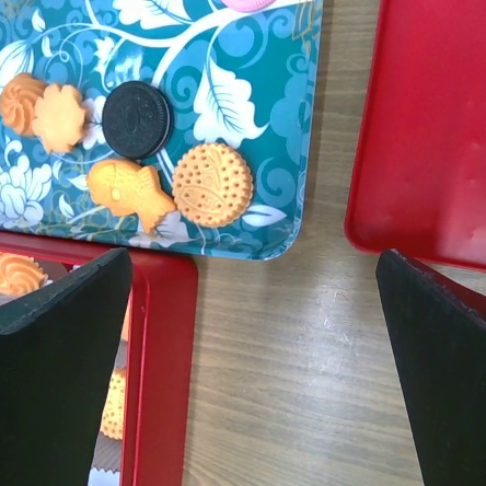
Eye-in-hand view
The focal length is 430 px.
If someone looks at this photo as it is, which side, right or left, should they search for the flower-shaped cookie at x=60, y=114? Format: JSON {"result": "left"}
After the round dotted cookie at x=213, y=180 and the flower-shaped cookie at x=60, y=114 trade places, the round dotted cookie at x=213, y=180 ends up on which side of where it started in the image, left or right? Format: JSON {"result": "left"}
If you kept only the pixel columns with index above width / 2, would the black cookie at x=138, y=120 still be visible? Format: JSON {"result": "no"}
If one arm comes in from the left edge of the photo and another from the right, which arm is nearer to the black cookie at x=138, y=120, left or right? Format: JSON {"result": "left"}
